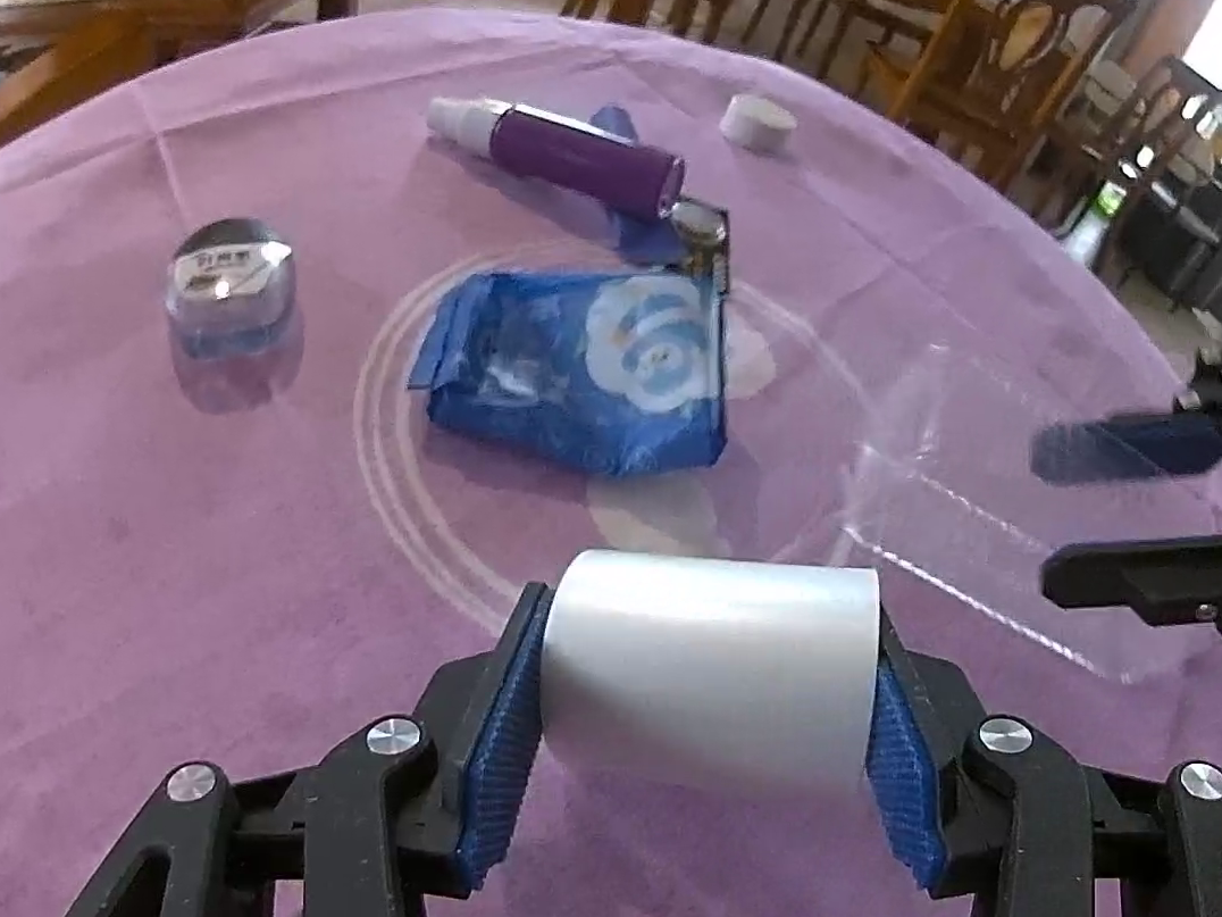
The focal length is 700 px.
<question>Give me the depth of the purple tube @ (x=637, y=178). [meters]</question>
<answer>0.226 m.</answer>
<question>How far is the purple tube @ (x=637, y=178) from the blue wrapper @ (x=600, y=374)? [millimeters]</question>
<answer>97 mm.</answer>
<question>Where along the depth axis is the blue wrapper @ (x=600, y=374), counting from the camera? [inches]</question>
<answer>6.3 in.</answer>
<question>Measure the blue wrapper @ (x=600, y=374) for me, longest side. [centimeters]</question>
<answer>7.5 cm.</answer>
